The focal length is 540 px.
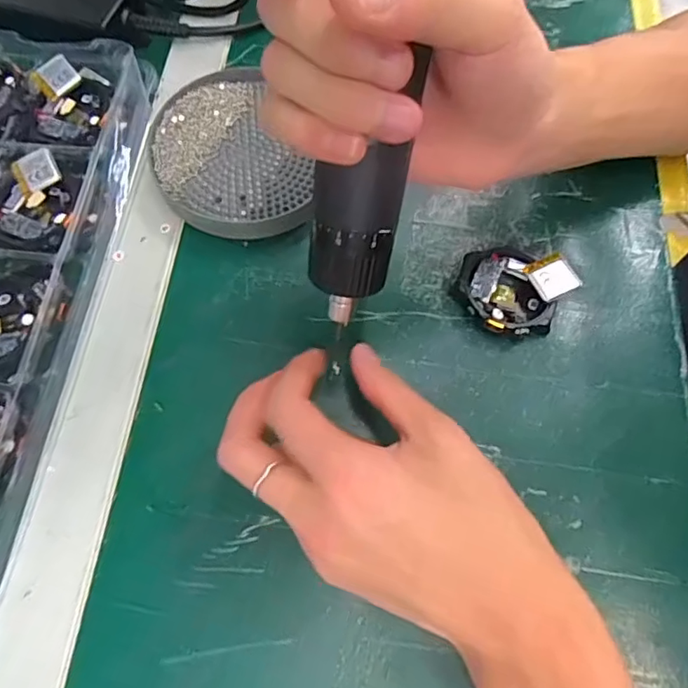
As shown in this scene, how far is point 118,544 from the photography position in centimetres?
25.2

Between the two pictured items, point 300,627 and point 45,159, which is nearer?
point 300,627

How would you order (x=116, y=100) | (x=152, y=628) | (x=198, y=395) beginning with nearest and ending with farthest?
(x=152, y=628) < (x=198, y=395) < (x=116, y=100)

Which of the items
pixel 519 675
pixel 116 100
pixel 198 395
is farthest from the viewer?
pixel 116 100

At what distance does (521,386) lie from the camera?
0.936 feet

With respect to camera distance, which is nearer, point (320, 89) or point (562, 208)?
point (320, 89)

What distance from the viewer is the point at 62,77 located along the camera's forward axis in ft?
1.022

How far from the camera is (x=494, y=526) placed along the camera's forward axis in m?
0.207

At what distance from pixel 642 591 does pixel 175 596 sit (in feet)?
0.681

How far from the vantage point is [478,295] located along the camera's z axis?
0.960 ft

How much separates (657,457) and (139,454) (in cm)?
25.4

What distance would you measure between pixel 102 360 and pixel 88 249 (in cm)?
7.0

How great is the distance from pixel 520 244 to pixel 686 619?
194 mm

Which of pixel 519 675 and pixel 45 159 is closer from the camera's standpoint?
pixel 519 675

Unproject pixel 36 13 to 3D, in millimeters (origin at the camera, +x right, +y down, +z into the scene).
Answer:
(-206, -221, 340)

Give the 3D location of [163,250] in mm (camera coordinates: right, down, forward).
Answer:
(-105, -55, 306)

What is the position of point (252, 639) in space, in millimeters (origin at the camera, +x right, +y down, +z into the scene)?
(-40, 127, 242)

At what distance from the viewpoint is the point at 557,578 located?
20.9 cm

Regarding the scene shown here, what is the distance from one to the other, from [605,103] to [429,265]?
11.6cm

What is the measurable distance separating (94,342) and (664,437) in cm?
29.5

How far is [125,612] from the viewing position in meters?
0.244

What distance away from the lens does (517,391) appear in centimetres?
28.4

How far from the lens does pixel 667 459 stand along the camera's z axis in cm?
27.8
